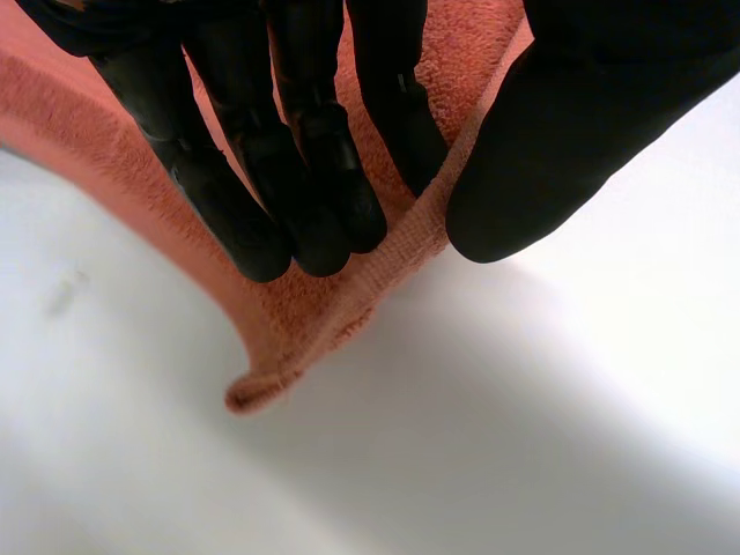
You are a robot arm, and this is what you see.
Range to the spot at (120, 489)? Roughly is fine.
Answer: approximately 186 mm
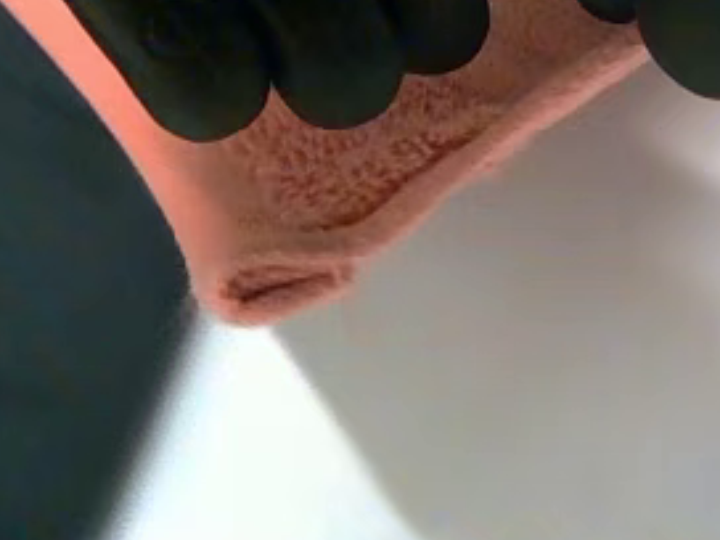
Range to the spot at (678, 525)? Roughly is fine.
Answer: approximately 177 mm
